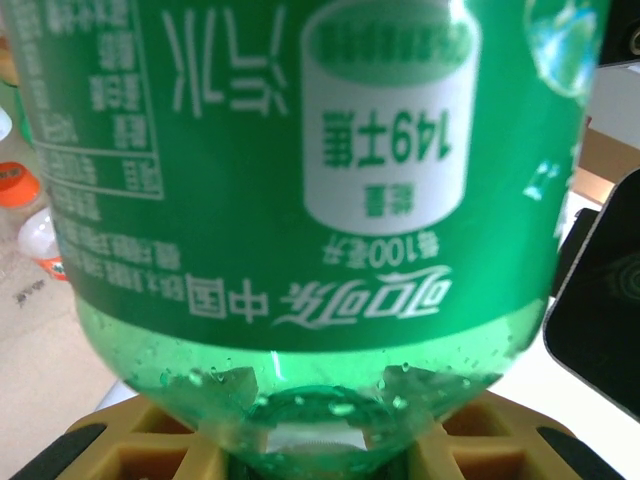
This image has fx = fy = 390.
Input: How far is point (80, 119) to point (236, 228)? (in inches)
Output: 0.9 in
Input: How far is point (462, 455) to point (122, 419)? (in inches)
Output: 2.1 in
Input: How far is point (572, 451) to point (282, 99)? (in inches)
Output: 2.5 in
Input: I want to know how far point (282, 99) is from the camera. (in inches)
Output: 1.7 in
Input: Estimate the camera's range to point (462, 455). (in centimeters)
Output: 5.6 cm
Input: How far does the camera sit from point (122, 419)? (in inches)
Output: 2.5 in
